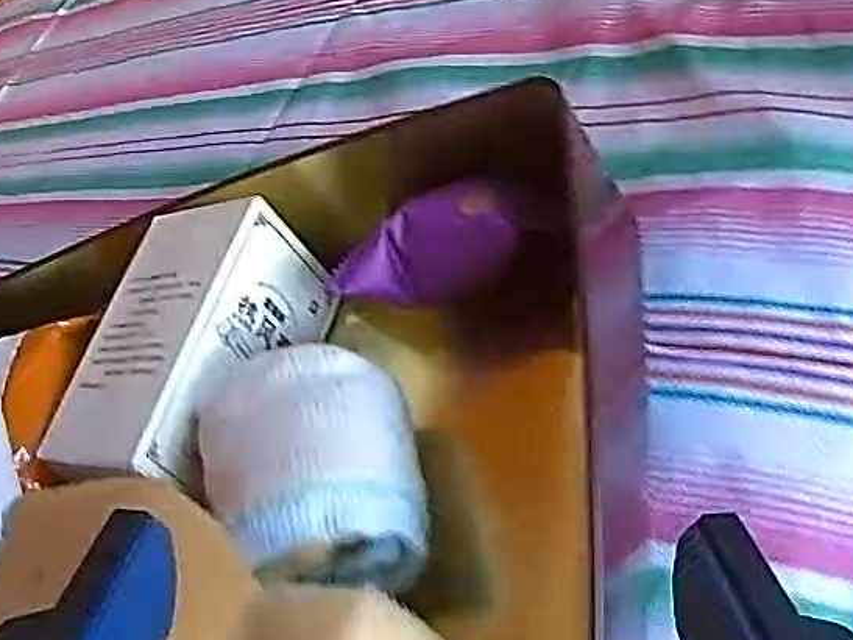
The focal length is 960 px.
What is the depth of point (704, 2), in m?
0.33
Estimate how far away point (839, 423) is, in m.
0.22
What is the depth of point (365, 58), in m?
0.41
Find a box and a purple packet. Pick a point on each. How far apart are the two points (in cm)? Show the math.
Box: pixel (524, 387), depth ≈ 26.8 cm
Purple packet: pixel (438, 245), depth ≈ 26.6 cm
Offset across the image ≈ 4.6 cm
Depth offset = 26.8 − 26.6 = 0.2 cm
Distance = √(offset across the image² + depth offset²) = √(4.6² + 0.2²) = 4.6 cm
